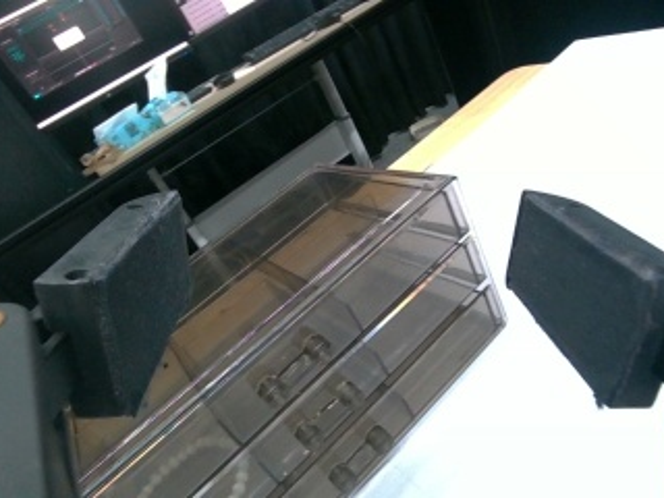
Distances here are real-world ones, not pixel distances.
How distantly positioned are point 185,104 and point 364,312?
44.22 inches

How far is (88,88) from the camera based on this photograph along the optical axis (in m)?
1.342

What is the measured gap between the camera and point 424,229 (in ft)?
0.719

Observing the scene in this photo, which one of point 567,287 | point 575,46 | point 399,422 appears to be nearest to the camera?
point 567,287

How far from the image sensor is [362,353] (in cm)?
21.1

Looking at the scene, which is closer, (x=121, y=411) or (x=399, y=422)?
(x=121, y=411)

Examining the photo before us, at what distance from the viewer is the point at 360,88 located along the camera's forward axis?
2.053 meters

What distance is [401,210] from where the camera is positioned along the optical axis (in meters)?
0.215

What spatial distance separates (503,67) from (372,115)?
0.847m

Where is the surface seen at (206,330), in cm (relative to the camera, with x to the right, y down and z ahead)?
(-7.4, 4.8, 26.5)

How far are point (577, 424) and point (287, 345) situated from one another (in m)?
0.137

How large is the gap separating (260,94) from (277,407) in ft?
3.293

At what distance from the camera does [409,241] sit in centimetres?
21.6

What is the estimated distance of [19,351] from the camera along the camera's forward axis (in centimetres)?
6.0

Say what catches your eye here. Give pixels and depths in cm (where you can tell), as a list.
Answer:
- little clear handle (287, 376)
- box (343, 320): 20.2 cm

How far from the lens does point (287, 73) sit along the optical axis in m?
1.115

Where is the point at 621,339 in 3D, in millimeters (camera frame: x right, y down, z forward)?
(49, 15, 77)

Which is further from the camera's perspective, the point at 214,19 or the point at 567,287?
the point at 214,19
